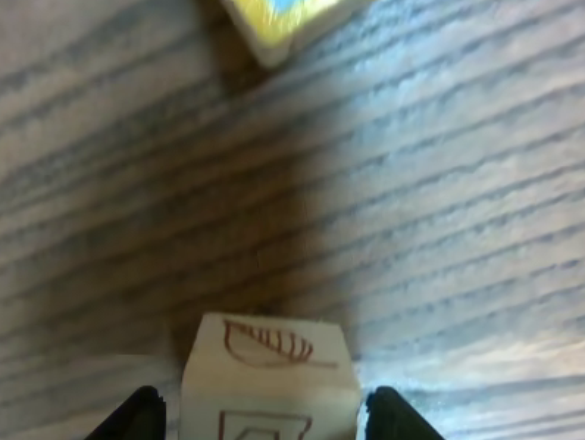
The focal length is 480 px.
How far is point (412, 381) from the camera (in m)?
0.111
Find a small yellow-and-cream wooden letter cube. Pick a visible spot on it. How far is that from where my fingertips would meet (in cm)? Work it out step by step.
Where the fingertips would meet: pixel (254, 413), depth: about 9.5 cm
Small yellow-and-cream wooden letter cube: pixel (272, 392), depth: about 8.1 cm
Ahead = object depth - fingertip depth = 8.1 - 9.5 = -1.4 cm
Right of the fingertips: about 0.3 cm
Down from the fingertips: about -0.9 cm
Distance = sqrt(ahead^2 + right^2 + down^2) = sqrt((-1.4)^2 + 0.3^2 + (-0.9)^2) = 1.7 cm
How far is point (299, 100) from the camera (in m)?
0.096
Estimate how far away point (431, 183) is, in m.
0.100
